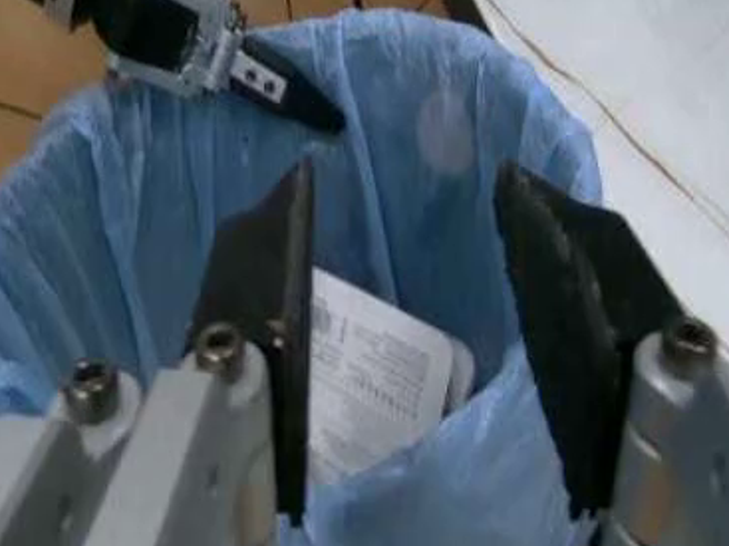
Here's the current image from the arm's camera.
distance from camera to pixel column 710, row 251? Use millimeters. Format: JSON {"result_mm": 371}
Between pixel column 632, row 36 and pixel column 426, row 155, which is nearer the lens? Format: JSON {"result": "pixel column 426, row 155"}
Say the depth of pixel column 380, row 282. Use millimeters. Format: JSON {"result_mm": 350}
